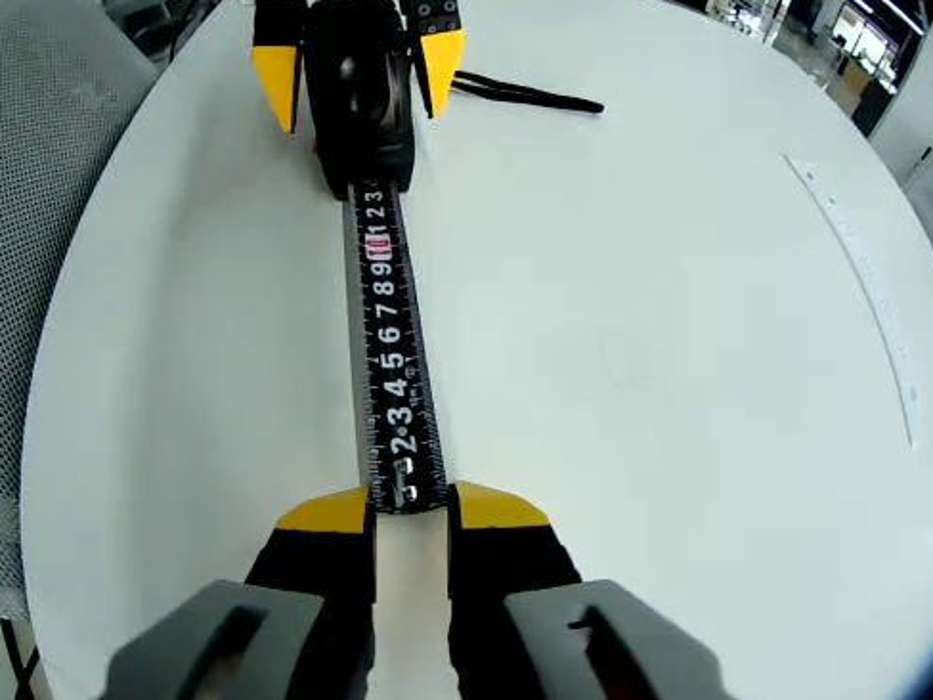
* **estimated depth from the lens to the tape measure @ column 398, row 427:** 12.5 centimeters
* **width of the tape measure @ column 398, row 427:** 2.5 centimeters
